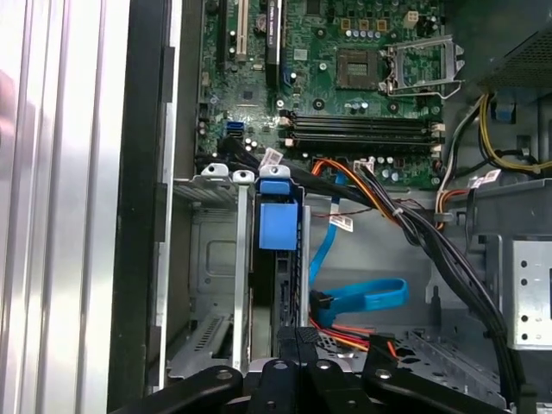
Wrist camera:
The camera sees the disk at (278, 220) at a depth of 19.4 cm.
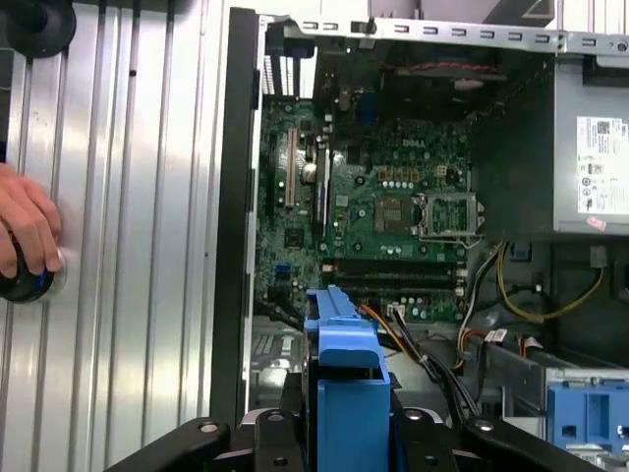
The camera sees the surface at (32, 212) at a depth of 40.0 cm.
